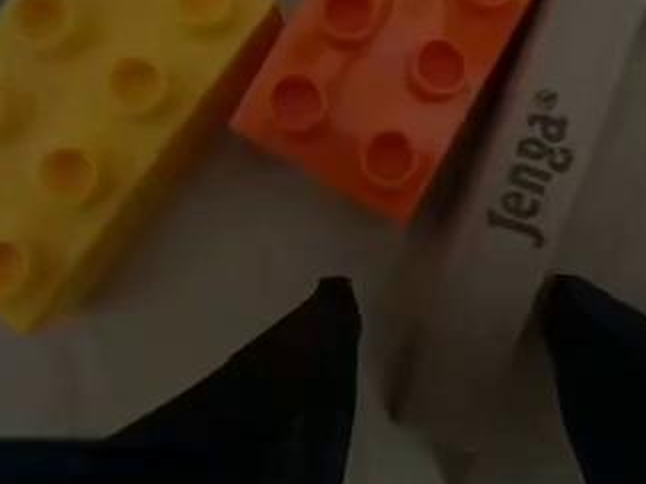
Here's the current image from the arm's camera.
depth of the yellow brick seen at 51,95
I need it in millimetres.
approx. 94 millimetres
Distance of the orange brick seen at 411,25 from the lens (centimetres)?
approx. 9.2 centimetres
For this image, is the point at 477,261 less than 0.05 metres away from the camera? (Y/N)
N
